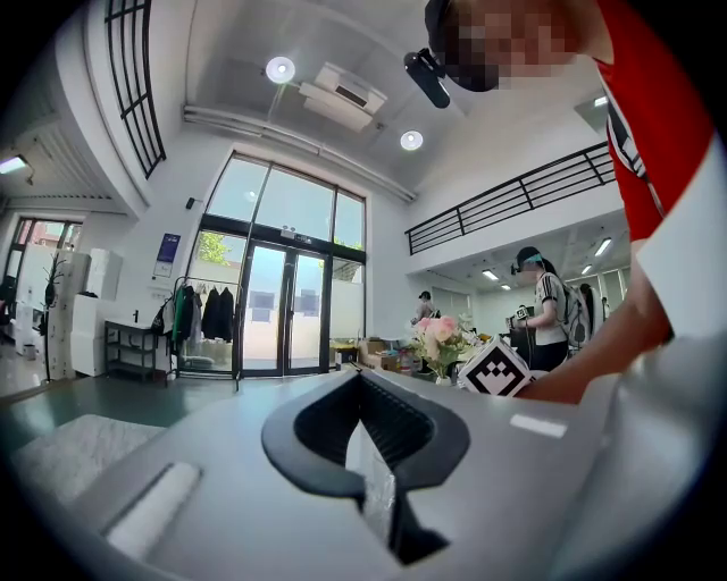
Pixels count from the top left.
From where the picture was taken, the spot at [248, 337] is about 100 in away.
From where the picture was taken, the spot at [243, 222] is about 104 in away.
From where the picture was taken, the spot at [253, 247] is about 109 in away.
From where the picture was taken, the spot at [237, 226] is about 102 in away.
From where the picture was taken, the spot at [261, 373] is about 100 in away.
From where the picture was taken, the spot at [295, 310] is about 123 in away.
